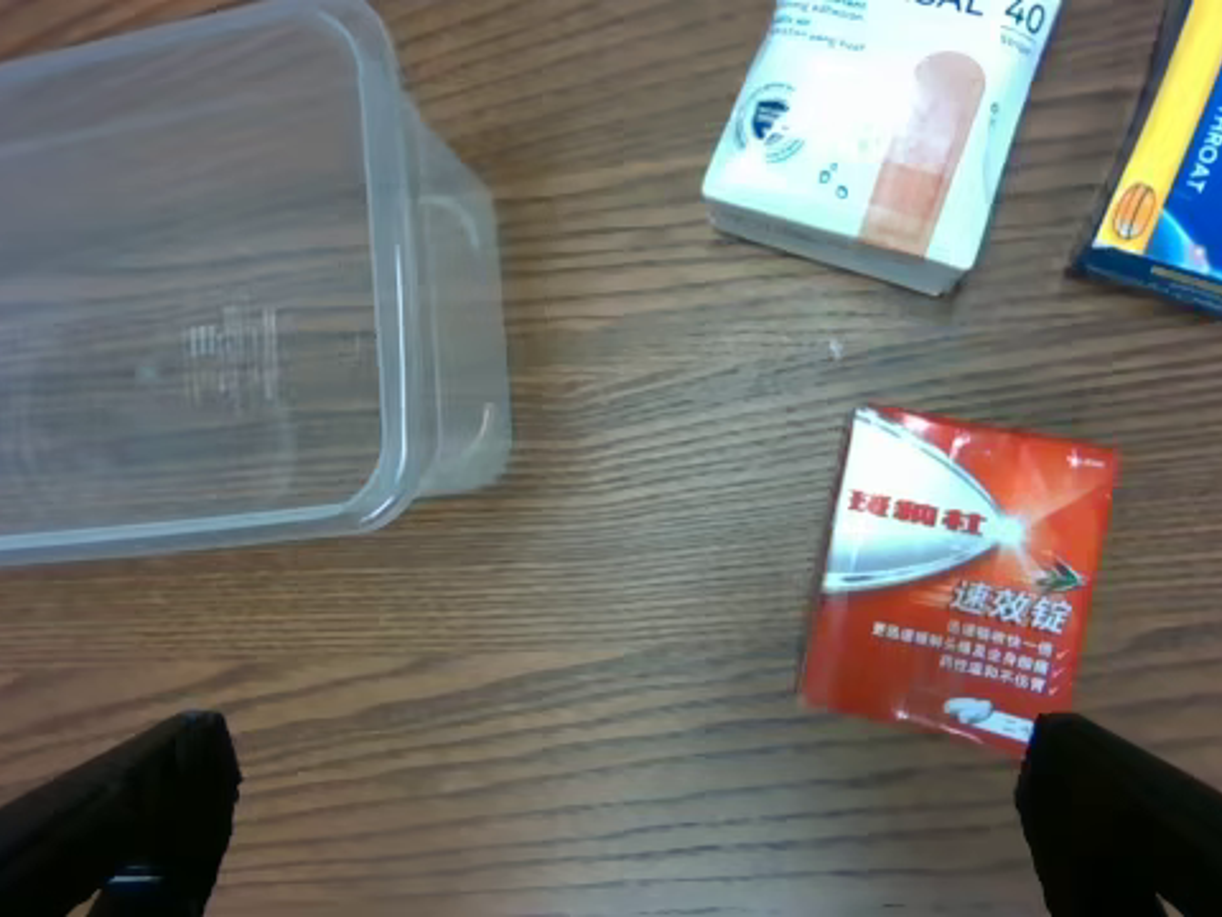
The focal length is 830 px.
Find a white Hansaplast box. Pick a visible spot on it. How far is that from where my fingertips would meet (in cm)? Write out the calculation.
Where the fingertips would meet: pixel (614, 758), depth ≈ 9.5 cm
White Hansaplast box: pixel (854, 179), depth ≈ 22.9 cm
Forward = object depth - fingertip depth = 22.9 - 9.5 = 13.4 cm
Right of the fingertips ≈ 6.6 cm
Down from the fingertips ≈ -11.1 cm
Total distance = sqrt(forward^2 + right^2 + down^2) = sqrt(13.4^2 + 6.6^2 + (-11.1)^2) = 18.6 cm
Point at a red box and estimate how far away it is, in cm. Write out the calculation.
Position in the image: (971, 510)
Opposite edges: (928, 727), (988, 429)
Size in the image = sqrt((988 - 928)^2 + (727 - 429)^2) = 304 px
Actual size ≈ 8.5 cm
Depth = focal length * actual size / size in the image = 830 * 8.5 / 304 = 23.2 cm
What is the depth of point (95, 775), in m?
0.075
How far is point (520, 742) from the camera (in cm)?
28.5
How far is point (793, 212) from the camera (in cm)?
23.4
